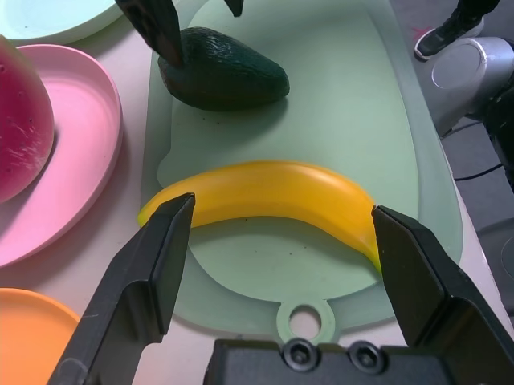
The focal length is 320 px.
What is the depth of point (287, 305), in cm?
17.9
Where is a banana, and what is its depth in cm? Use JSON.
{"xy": [311, 194], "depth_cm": 17.8}
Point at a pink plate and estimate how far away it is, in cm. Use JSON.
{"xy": [38, 216], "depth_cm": 22.9}
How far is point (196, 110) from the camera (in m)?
0.248
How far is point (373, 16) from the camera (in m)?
0.260
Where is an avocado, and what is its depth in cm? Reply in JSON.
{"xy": [222, 76], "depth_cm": 20.9}
